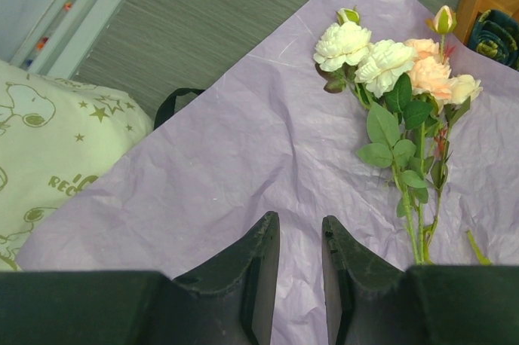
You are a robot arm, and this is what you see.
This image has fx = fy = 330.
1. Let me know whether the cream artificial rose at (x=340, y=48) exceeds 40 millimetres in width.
yes
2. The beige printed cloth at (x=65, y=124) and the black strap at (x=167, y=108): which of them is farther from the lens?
the black strap
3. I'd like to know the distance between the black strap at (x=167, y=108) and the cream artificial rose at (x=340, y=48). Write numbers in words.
two hundred five millimetres
